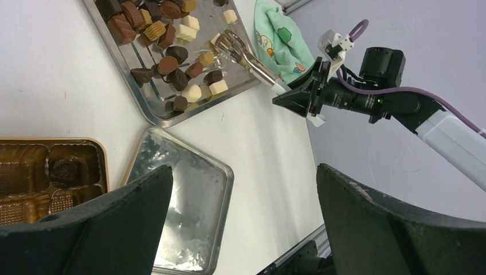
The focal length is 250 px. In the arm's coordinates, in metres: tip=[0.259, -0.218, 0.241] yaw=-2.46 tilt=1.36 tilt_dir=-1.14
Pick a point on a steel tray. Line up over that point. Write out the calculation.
Steel tray: at (134, 55)
Spot straight below the gripper: (99, 200)
Offset right in the image ≈ 0.006 m
Offset up in the image ≈ 0.210 m
Image right, in the arm's axes = (cos(yaw), sin(yaw)) = (cos(-2.46), sin(-2.46)) = (-0.777, -0.630)
Image up, in the arm's axes = (-sin(yaw), cos(yaw)) = (0.630, -0.777)
Move = offset right · image right + offset up · image up = 0.006 · (-0.777, -0.630) + 0.210 · (0.630, -0.777) = (0.128, -0.167) m
Target = tip + move = (0.259, -0.218) + (0.128, -0.167) = (0.387, -0.385) m
Length of the move = √(0.128² + (-0.167)²) = 0.210 m
Lined up already (within 0.02 m)? 0.210 ≥ 0.02, so no
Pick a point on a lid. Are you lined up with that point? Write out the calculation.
Lid: at (189, 244)
Spot straight below the gripper: (99, 200)
Offset right in the image ≈ 0.136 m
Offset up in the image ≈ -0.052 m
Image right, in the arm's axes = (cos(yaw), sin(yaw)) = (cos(-2.46), sin(-2.46)) = (-0.777, -0.630)
Image up, in the arm's axes = (-sin(yaw), cos(yaw)) = (0.630, -0.777)
Move = offset right · image right + offset up · image up = 0.136 · (-0.777, -0.630) + (-0.052) · (0.630, -0.777) = (-0.138, -0.045) m
Target = tip + move = (0.259, -0.218) + (-0.138, -0.045) = (0.121, -0.263) m
Length of the move = √((-0.138)² + (-0.045)²) = 0.145 m
Lined up (within 0.02 m)? 0.145 ≥ 0.02, so no
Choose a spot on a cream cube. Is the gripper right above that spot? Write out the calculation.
Cream cube: at (189, 21)
Spot straight below the gripper: (99, 200)
Offset right in the image ≈ 0.081 m
Offset up in the image ≈ 0.321 m
Image right, in the arm's axes = (cos(yaw), sin(yaw)) = (cos(-2.46), sin(-2.46)) = (-0.777, -0.630)
Image up, in the arm's axes = (-sin(yaw), cos(yaw)) = (0.630, -0.777)
Move = offset right · image right + offset up · image up = 0.081 · (-0.777, -0.630) + 0.321 · (0.630, -0.777) = (0.139, -0.300) m
Target = tip + move = (0.259, -0.218) + (0.139, -0.300) = (0.398, -0.518) m
Length of the move = √(0.139² + (-0.300)²) = 0.331 m
Lined up (within 0.02 m)? 0.331 ≥ 0.02, so no
